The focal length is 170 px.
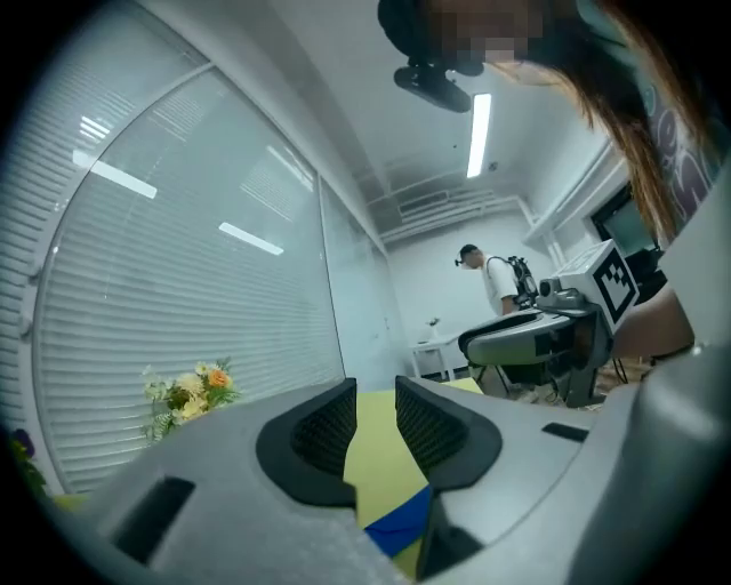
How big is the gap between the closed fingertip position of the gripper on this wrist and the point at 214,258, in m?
0.58

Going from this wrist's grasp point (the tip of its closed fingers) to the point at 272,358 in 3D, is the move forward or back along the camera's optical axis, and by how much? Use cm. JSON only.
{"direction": "forward", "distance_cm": 41.0}

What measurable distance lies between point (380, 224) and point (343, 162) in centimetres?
136.5

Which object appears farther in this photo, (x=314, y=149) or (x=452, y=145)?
(x=452, y=145)

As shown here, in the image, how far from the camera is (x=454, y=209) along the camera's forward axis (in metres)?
2.68

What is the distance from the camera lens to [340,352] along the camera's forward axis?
93.0cm

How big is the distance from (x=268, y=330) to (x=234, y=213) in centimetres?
44.3

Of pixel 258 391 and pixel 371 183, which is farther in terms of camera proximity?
pixel 371 183

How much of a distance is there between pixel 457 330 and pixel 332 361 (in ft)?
8.15

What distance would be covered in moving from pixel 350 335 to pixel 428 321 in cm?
211.0

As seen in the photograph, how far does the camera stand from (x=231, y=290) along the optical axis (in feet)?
1.45

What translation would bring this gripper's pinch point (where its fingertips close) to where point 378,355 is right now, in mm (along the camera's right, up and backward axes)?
(49, -502, -1352)

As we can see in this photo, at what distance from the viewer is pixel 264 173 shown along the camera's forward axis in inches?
26.02

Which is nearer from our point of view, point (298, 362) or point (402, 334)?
point (298, 362)

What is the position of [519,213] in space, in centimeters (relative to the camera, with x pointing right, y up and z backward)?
(297.4, 161.8, -268.2)

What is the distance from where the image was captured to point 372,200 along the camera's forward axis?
2.84 meters

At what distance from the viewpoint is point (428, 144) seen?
6.507 ft

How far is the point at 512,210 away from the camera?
274.3cm

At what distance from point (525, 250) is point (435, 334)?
2341 millimetres

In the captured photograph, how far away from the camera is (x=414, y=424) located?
0.08 metres

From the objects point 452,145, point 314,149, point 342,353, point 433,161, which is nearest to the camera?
point 342,353

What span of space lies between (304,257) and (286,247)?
13.0 centimetres

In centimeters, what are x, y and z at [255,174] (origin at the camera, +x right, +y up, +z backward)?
(-53.0, 53.8, -60.2)

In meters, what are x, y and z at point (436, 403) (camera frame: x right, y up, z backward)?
(0.030, -0.052, -0.069)

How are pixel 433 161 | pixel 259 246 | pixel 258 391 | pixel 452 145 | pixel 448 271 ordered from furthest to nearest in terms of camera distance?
pixel 448 271
pixel 433 161
pixel 452 145
pixel 259 246
pixel 258 391

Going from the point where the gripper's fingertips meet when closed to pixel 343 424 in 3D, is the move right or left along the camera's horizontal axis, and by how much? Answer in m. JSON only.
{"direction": "left", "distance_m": 0.025}

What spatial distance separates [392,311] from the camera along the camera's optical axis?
8.020 ft
